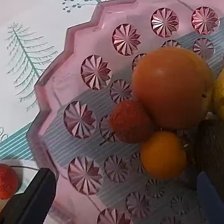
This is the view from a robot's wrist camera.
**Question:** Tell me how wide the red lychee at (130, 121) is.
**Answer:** approximately 29 millimetres

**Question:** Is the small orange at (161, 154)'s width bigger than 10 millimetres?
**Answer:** yep

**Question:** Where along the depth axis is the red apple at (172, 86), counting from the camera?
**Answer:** approximately 165 millimetres

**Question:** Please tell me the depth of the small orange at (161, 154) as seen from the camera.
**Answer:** approximately 170 millimetres

